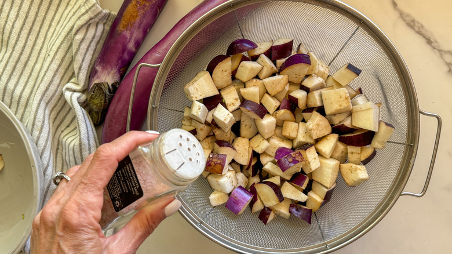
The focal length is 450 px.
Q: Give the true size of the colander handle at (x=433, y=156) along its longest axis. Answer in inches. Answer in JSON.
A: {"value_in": 3.2}
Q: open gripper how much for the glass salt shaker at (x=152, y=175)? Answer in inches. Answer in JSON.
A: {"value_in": 1.6}
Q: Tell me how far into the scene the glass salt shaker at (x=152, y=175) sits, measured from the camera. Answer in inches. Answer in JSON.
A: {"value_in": 13.1}
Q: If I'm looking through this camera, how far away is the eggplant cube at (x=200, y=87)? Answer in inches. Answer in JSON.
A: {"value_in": 17.9}
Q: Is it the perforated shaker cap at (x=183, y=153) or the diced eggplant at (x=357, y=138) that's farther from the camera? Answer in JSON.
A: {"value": "diced eggplant"}
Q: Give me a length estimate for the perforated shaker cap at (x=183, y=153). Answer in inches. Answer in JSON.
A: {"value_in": 1.5}
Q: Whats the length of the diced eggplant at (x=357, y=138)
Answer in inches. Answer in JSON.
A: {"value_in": 1.4}
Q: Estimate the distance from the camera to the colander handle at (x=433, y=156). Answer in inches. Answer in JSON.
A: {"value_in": 17.2}
